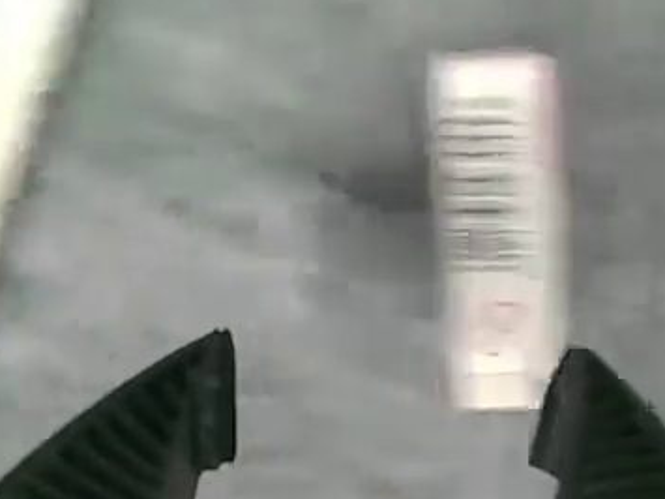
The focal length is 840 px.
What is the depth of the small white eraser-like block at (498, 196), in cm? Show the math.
Real span ≈ 5.9 cm
Opposite edges: (489, 54), (512, 411)
Apparent span = √((512 - 489)² + (411 - 54)²) = 358 px
Distance = focal length · real span / apparent span = 840 · 5.9 / 358 = 13.8 cm
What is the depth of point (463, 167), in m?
0.13
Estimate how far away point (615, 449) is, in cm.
10.4
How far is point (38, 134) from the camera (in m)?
0.15
